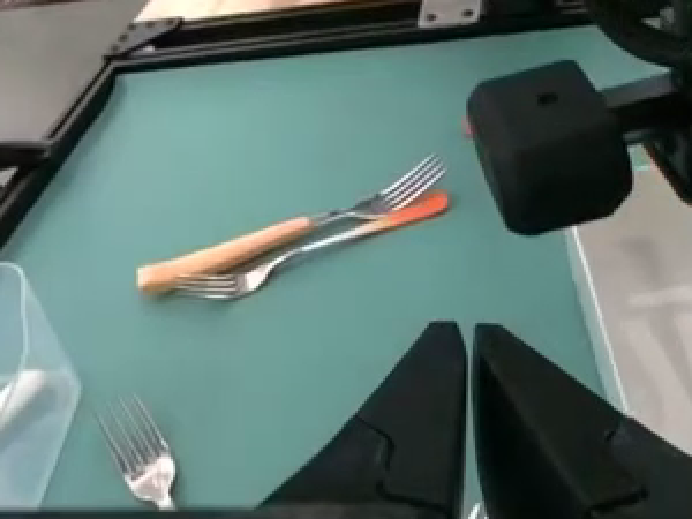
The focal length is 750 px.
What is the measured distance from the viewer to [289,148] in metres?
0.54

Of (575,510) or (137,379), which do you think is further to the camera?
(137,379)

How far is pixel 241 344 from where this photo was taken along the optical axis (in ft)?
1.39

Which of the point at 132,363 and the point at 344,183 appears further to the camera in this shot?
the point at 344,183

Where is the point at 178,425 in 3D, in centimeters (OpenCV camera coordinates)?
(-8.5, 8.5, 39.4)

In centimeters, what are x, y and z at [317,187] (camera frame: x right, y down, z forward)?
(-1.8, -4.9, 50.5)

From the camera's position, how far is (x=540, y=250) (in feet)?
1.37

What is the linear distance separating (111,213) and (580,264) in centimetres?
32.7

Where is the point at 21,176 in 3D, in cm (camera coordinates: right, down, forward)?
(-24.4, -6.4, 58.0)

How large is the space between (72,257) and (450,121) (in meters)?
0.28

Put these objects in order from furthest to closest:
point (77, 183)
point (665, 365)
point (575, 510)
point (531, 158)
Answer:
1. point (77, 183)
2. point (665, 365)
3. point (531, 158)
4. point (575, 510)

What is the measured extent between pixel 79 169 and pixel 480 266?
33.9 cm

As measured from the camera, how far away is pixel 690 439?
1.032 ft

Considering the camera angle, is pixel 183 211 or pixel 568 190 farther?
pixel 183 211

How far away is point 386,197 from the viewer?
0.48 metres

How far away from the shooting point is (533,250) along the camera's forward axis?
41.9cm

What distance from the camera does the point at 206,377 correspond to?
0.41 metres

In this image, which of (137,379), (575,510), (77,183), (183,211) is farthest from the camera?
(77,183)

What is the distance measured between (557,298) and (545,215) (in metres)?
0.18

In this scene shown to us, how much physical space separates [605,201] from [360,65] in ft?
1.36

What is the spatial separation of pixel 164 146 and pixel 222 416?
0.27 metres

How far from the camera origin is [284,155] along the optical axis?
540mm

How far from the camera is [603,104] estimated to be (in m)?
0.21
